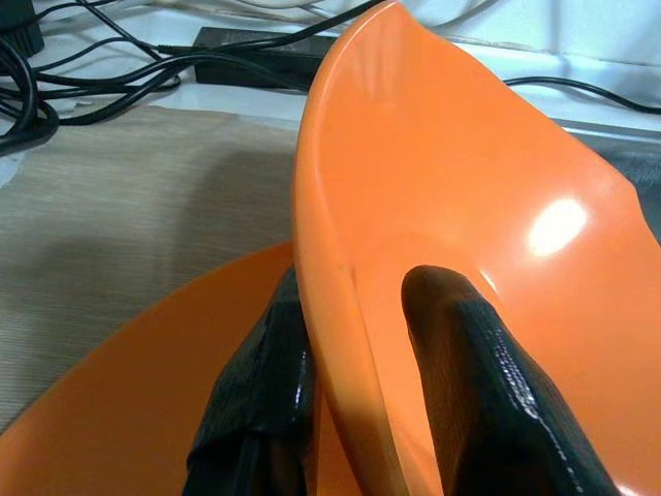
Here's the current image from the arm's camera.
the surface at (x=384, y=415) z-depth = 62 mm
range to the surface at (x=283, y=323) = 69 mm
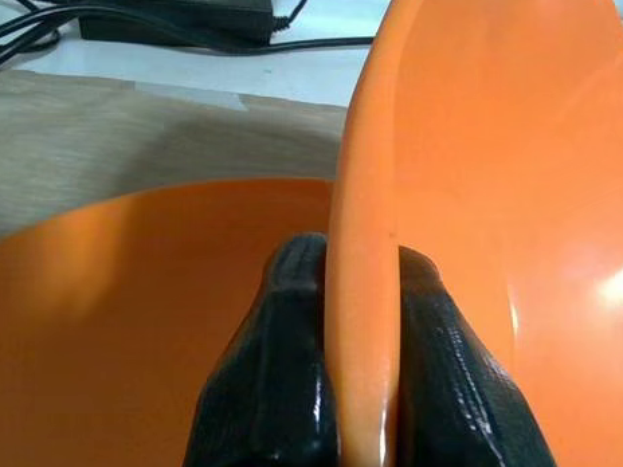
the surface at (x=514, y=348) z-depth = 173 mm
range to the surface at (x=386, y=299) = 66 mm
